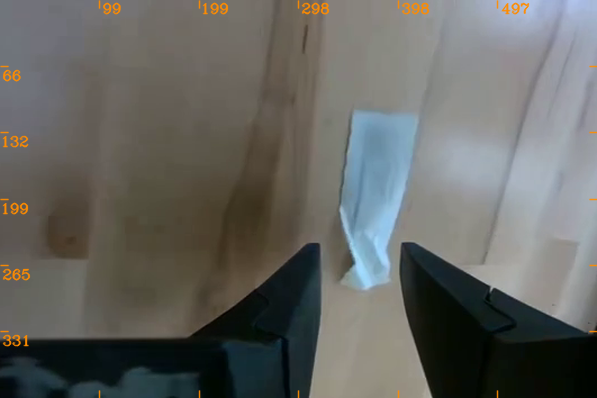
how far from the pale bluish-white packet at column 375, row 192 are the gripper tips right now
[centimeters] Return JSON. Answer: {"answer_cm": 2.5}
